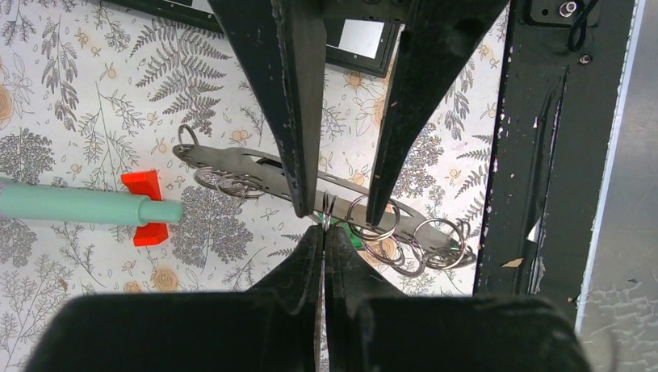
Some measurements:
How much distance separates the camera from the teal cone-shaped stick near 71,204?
That's 34.0 cm.
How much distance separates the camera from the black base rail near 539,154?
That's 36.7 cm.
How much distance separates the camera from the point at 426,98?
That's 9.2 cm.
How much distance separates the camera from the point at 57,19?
That's 34.7 cm.
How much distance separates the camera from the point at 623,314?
That's 39.3 cm.
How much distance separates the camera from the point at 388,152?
That's 10.6 cm.
